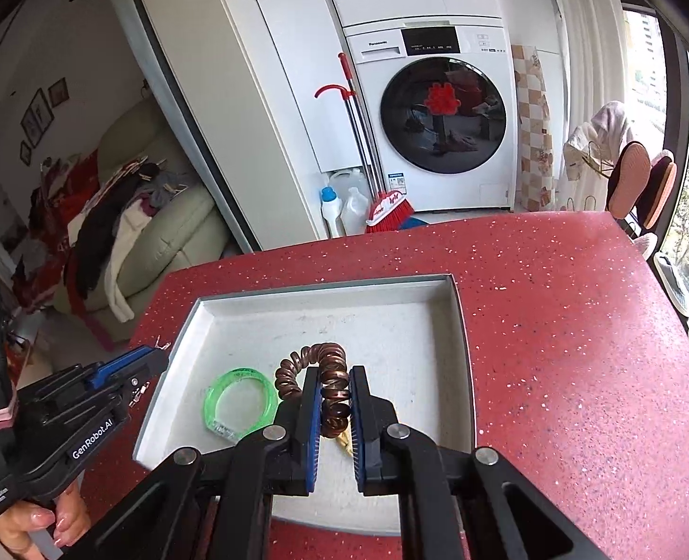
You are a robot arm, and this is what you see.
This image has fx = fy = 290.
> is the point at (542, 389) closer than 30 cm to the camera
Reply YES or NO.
YES
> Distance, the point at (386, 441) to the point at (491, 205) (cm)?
~136.3 cm
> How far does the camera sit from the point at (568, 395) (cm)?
~17.4 cm
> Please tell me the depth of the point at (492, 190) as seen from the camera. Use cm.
~113.2 cm
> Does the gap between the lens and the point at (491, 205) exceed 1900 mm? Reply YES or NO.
NO
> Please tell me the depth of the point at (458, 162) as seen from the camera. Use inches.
~41.9 in
